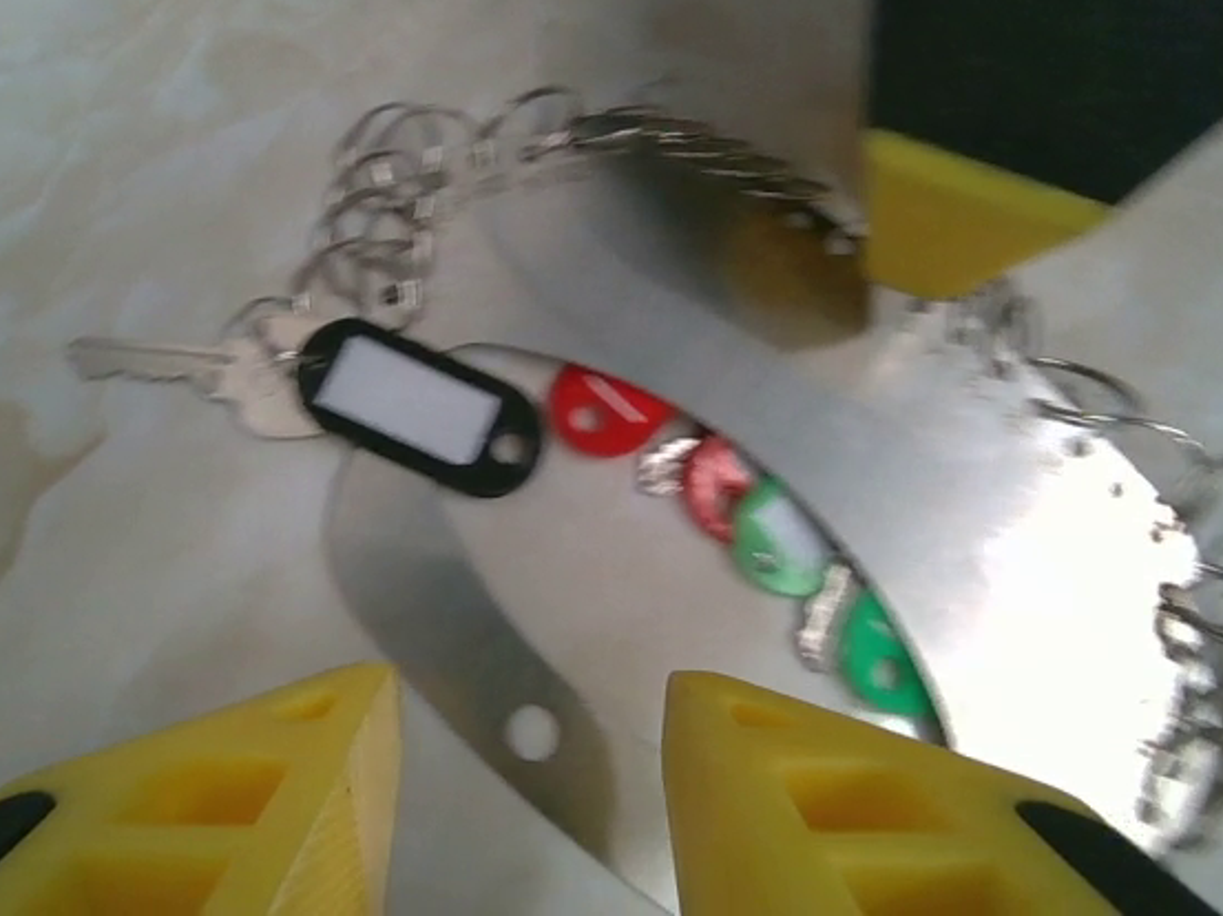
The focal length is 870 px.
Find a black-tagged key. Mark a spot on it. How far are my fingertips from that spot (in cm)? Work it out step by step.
Where the fingertips would meet: pixel (534, 710), depth ~ 9.4 cm
Black-tagged key: pixel (421, 410), depth ~ 16.4 cm
Ahead = object depth - fingertip depth = 16.4 - 9.4 = 7.0 cm
Right of the fingertips ~ -2.1 cm
Down from the fingertips ~ -3.1 cm
Distance = sqrt(ahead**2 + right**2 + down**2) = sqrt(7.0**2 + (-2.1)**2 + (-3.1)**2) = 7.9 cm
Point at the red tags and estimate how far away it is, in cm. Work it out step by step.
Location: (609, 410)
Opposite edges: (548, 400), (655, 435)
Size in pixels = sqrt((655 - 548)**2 + (435 - 400)**2) = 113 px
Real size ~ 2.1 cm
Distance = focal length * real size / size in pixels = 870 * 2.1 / 113 = 16.2 cm
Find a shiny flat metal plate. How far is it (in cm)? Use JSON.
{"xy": [500, 675], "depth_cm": 14.8}
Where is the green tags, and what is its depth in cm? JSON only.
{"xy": [786, 543], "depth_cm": 16.1}
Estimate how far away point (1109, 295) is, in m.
0.19
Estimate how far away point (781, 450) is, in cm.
16.7
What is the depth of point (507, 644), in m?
0.15
